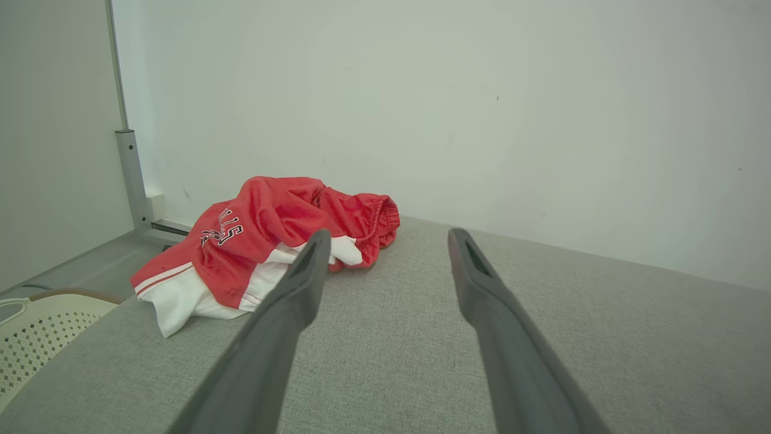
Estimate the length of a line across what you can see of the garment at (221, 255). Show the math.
Physical span ≈ 27.9 cm
Opposite edges: (134, 289), (382, 195)
Span in the image = √((382 - 134)² + (289 - 195)²) = 265 px
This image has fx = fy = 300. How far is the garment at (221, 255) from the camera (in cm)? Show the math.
Depth = focal length × physical span / span in the image = 300 × 27.9 / 265 = 31.6 cm
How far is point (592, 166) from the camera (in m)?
0.65
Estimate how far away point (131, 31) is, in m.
0.75
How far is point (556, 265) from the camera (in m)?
0.41
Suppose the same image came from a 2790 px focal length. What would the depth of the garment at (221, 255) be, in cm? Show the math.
Depth = focal length × physical span / span in the image = 2790 × 27.9 / 265 = 293.7 cm
